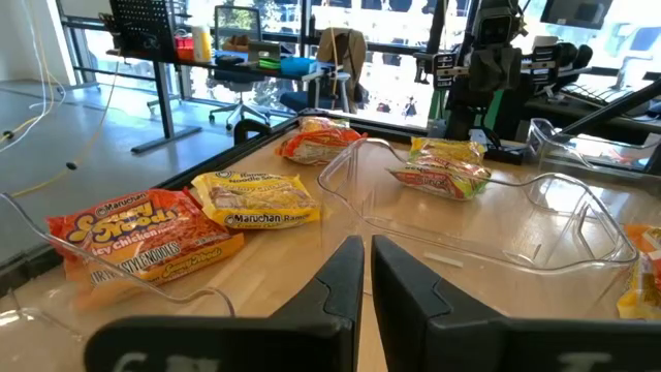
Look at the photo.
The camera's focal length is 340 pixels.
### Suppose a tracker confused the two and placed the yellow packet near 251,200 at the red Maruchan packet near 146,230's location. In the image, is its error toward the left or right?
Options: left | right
left

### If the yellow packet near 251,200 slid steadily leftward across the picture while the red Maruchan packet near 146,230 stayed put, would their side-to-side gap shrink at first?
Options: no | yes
yes

